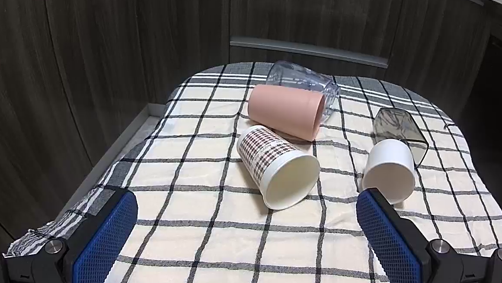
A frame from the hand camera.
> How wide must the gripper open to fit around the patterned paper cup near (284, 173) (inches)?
About 2.4 inches.
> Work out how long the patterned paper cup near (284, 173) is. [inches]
About 4.0 inches.
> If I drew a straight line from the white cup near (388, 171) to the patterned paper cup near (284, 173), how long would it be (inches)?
About 4.9 inches.
